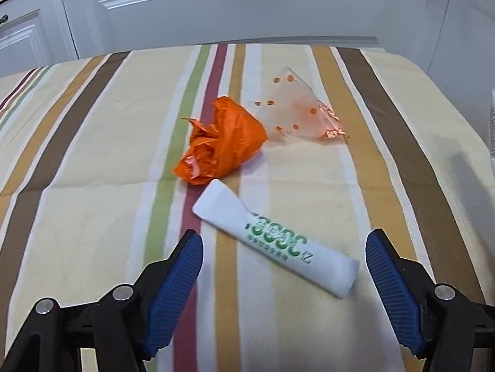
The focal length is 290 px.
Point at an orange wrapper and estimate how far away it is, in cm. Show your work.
Pixel: (222, 144)
Opposite edges: (199, 120), (233, 171)
Apparent size = √((233 - 199)² + (171 - 120)²) = 61 px
Actual size ≈ 3.6 cm
Distance from the camera = focal length · actual size / apparent size = 290 · 3.6 / 61 = 17.1 cm
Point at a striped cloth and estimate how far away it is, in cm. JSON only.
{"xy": [46, 187], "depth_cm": 16.4}
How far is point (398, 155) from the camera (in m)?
0.204
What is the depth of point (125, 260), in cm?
13.7
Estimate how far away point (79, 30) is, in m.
0.437
